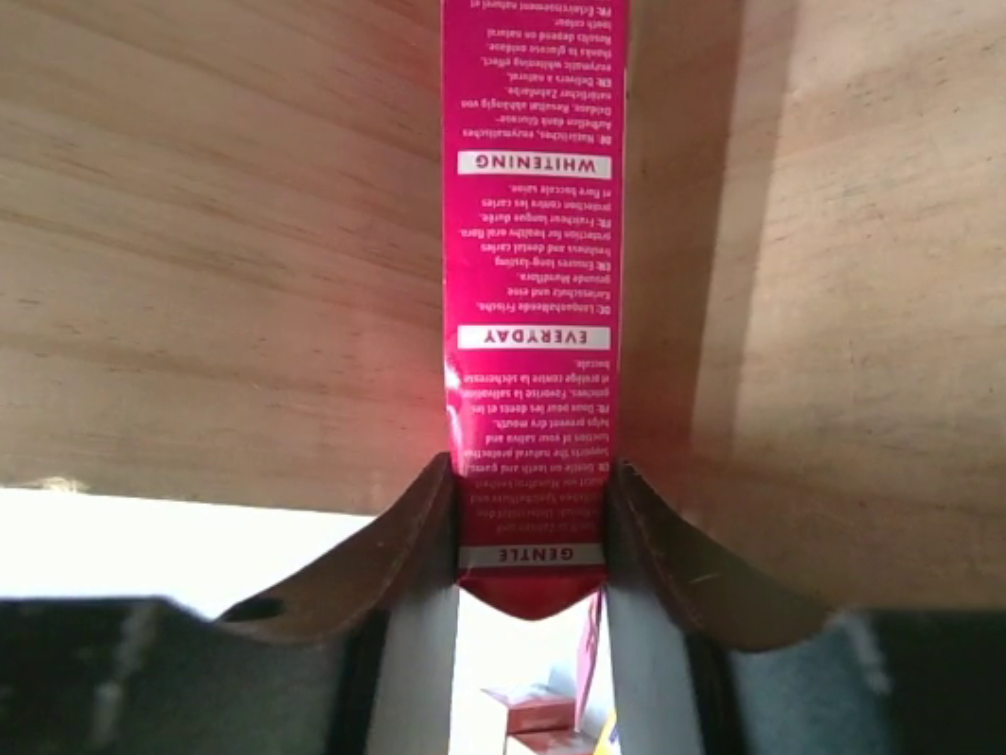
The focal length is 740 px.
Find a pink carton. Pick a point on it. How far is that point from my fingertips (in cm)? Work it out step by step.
Where the fingertips would meet: pixel (535, 463), depth ≈ 14.9 cm
Pink carton: pixel (536, 25), depth ≈ 12.0 cm
Ahead = object depth - fingertip depth = 12.0 - 14.9 = -2.9 cm
Right of the fingertips ≈ 0.0 cm
Down from the fingertips ≈ -7.5 cm
Straight-line distance = √(ahead² + right² + down²) = √((-2.9)² + 0.0² + (-7.5)²) = 8.0 cm
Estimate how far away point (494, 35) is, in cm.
12.0
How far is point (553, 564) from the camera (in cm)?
13.0
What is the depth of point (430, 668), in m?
0.09
